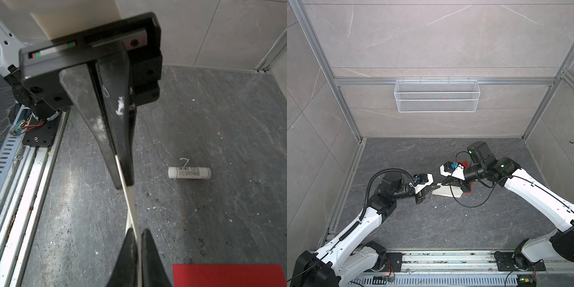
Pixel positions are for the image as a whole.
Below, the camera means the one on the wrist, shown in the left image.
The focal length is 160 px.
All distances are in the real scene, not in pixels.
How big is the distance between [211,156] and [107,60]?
393mm

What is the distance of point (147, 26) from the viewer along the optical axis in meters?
0.12

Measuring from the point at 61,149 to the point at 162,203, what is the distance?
0.28m

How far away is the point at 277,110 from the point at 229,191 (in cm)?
34.7

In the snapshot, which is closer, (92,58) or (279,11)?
(92,58)

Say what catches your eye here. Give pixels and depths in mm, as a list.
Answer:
- envelope [228,274]: 312 mm
- small white cylindrical glue-stick tube [189,173]: 377 mm

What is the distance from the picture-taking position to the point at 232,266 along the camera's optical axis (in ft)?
1.05

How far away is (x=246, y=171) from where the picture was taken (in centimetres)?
42.1

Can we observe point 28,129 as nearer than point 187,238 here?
No

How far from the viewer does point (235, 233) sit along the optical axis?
13.74 inches

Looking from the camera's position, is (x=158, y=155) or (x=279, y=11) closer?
(x=158, y=155)

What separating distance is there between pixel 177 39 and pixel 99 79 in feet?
2.00

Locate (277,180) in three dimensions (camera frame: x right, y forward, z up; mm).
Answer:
(341, 417, -89)

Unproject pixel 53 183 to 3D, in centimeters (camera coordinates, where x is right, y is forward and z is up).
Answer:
(-20.4, 35.9, -8.6)

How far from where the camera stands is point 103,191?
362mm

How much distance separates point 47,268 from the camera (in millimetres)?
288

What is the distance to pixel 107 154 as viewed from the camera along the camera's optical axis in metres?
0.10

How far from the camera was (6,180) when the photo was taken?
0.35 meters
